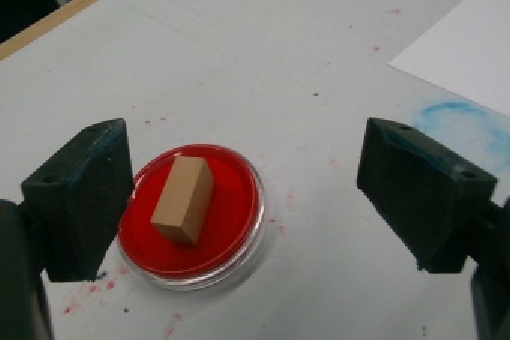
sensor-to-round red dish distance (cm)	15
